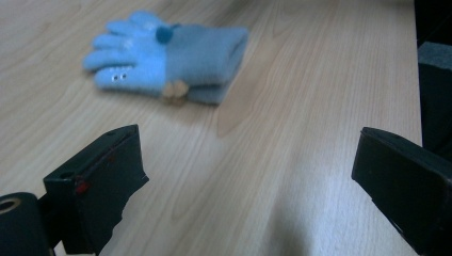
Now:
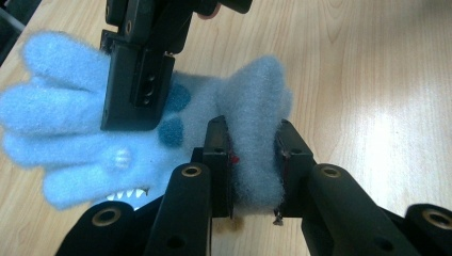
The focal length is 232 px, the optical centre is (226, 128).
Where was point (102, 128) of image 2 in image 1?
moved
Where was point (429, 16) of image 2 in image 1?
[367, 40]
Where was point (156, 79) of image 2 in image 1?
moved
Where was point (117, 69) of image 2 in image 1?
moved
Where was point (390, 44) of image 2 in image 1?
[328, 51]
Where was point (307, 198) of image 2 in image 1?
on the gripper
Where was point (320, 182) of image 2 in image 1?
on the gripper
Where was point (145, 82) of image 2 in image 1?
moved
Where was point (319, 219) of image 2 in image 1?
on the gripper
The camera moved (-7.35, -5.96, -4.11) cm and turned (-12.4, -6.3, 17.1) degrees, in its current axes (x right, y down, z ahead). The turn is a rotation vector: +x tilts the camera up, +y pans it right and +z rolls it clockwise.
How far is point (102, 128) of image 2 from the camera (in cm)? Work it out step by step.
Same point in image 1: it moved, so can't triangulate
Depth by eye ≈ 9.9 cm
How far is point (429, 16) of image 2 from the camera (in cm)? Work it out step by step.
Same point in image 1: (367, 40)
Lens distortion: small
With the camera's turn undone = (367, 40) rotated by (12.4, 6.3, -17.1) degrees = (380, -86)
Disparity in y = -86 − 16 = -102 px
Pixels from centre = -86 − 128 = -214 px
Depth = (focal length × move down − pixels from centre × move ahead) / disparity = (232 × (-5.96) − (-214) × (-4.11)) / (-102) = (-1382.72 − 879.54) / (-102) = -2262.26 / (-102) = 22.2 cm
